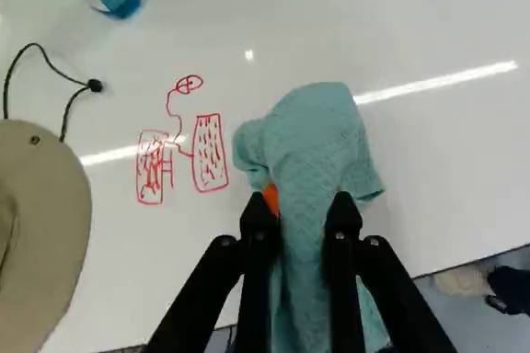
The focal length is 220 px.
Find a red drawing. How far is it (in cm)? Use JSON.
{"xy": [207, 157], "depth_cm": 27.4}
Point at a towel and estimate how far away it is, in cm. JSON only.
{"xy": [306, 146], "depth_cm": 13.0}
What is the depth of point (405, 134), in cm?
26.8
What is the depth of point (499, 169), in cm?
25.0
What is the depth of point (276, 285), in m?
0.112
